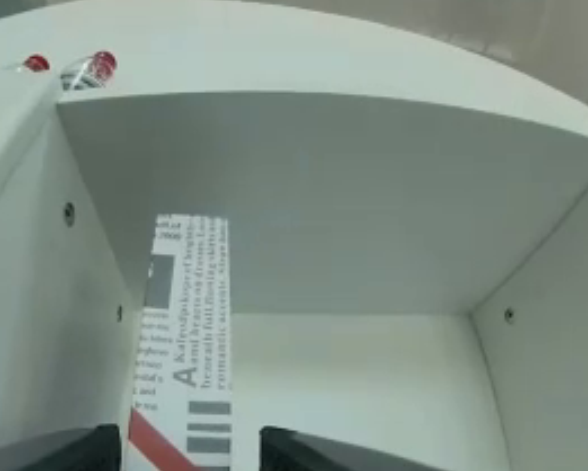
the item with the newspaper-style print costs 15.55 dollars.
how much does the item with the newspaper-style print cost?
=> 15.55 dollars
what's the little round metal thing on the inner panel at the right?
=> a screw
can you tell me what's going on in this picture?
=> a gripper is reaching into a white open compartment toward an item covered in newspaper-style print, with some clear and red items on the surface above.
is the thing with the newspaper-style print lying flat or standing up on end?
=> can't tell for sure from this angle
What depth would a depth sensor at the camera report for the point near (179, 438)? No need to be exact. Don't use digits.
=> eleven centimetres
